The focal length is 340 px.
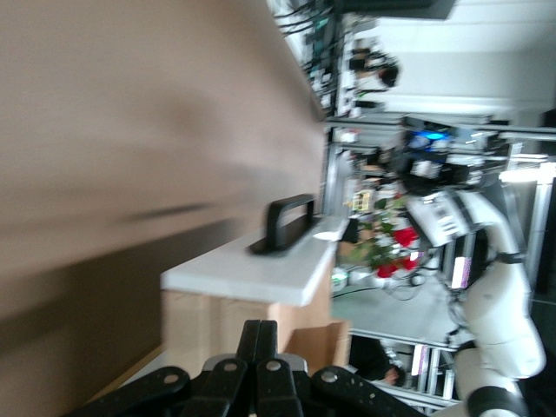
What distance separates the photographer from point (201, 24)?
0.39 m

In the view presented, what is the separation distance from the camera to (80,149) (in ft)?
0.81

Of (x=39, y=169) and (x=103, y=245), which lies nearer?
(x=39, y=169)

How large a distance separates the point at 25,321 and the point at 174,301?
4.47 inches

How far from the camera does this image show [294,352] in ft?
1.68

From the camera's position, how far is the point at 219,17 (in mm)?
433

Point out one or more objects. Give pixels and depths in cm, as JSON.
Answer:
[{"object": "white panel", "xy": [252, 271], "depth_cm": 20.0}]

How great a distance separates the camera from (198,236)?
1.462 ft

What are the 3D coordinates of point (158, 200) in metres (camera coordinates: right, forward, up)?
(-0.127, 0.349, 0.013)

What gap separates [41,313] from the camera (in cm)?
23.0

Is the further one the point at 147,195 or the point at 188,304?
the point at 147,195

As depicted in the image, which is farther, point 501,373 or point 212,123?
point 501,373

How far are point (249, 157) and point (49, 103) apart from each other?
39.7 centimetres

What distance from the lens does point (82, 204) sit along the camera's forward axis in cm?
25.4

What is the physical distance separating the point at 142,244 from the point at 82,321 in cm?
8.8

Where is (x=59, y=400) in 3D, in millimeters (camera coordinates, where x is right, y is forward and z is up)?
(-167, 252, -142)

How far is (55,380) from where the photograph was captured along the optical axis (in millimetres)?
247

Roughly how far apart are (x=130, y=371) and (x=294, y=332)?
0.813 feet
